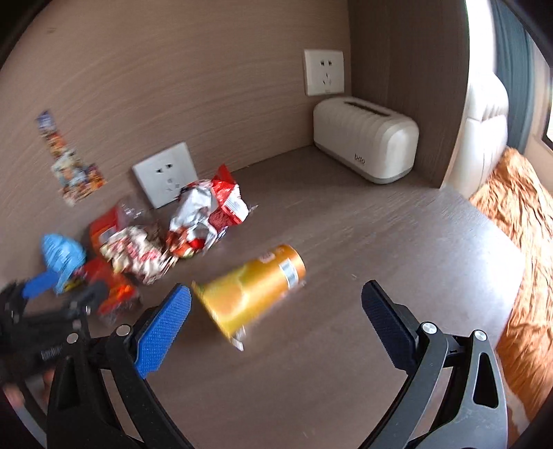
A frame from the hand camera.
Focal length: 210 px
What's the range from the camera to the spot at (378,128)? Write numbers in words. Answer: twenty-three centimetres
Check whether the distance from the camera to the spot at (297,74) is below 50 centimetres. Write 1 for yes and 0 for no. Answer: 1
What distance separates the spot at (272,51) from the camera? Write numbers in words. Answer: twenty-three centimetres
depth from camera for the spot at (314,198)
Write numbers in words. Answer: twenty-eight centimetres
i need the depth for the spot at (160,174)
Write numbers in words. Answer: twenty-seven centimetres
